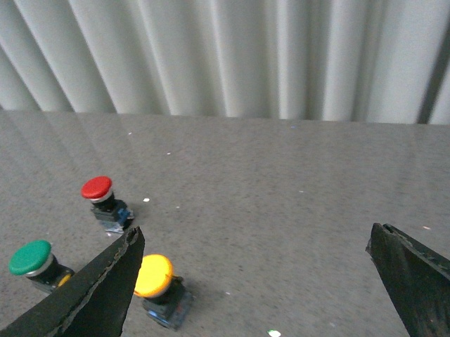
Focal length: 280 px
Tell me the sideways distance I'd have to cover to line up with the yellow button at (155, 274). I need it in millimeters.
68 millimeters left.
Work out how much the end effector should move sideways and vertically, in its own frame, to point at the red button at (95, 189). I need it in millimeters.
169 millimeters left / 122 millimeters down.
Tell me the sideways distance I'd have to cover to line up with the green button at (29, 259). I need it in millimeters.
202 millimeters left.
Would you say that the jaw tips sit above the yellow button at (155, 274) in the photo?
Yes.
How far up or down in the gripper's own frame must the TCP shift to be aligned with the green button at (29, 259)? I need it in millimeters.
142 millimeters down.
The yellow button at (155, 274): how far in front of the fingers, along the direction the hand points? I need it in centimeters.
8.7 centimeters.
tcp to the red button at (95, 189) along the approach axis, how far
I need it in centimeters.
21.1 centimeters.
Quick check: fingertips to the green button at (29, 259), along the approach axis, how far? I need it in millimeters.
117 millimeters.
